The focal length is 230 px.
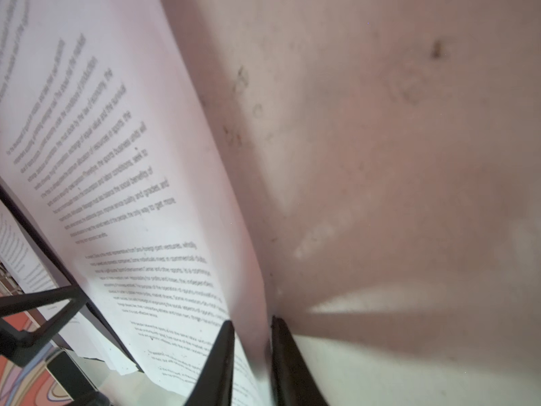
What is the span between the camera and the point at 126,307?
16.9cm

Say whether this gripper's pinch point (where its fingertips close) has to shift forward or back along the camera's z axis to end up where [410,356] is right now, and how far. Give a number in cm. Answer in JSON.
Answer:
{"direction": "back", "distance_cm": 1.9}

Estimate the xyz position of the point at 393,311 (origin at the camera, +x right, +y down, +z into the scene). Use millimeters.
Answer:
(36, 30, 70)

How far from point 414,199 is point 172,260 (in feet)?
0.317

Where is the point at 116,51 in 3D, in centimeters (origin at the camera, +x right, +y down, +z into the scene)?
(-4.4, -4.1, 6.1)

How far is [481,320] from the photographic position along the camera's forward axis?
0.061m

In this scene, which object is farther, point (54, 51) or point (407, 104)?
point (54, 51)

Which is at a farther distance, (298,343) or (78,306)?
(78,306)

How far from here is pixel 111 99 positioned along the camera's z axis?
70 millimetres

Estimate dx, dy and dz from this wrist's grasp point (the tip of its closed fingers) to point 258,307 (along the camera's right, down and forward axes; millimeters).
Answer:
(4, -10, 0)

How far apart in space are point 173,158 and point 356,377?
10.1cm

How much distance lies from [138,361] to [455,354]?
266 mm

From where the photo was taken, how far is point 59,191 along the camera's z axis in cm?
12.1

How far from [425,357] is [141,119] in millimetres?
111

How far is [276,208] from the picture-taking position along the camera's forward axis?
71 millimetres

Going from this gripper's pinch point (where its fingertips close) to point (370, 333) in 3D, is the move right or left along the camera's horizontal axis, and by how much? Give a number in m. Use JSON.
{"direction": "right", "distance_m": 0.042}

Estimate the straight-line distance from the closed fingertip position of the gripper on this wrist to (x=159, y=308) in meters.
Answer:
0.076

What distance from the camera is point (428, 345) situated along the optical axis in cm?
7.0

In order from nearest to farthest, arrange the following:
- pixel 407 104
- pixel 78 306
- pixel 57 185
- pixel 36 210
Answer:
pixel 407 104 < pixel 57 185 < pixel 36 210 < pixel 78 306

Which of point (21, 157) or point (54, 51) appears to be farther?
point (21, 157)

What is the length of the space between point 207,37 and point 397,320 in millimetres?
90

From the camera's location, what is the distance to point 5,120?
11.0 centimetres

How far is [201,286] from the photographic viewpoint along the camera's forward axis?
4.11 inches

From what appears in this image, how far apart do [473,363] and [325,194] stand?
59mm

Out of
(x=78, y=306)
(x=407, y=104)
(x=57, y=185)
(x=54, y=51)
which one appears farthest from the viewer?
(x=78, y=306)

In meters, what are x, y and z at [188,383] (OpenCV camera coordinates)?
(-0.068, 0.139, 0.182)

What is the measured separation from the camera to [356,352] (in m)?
0.084
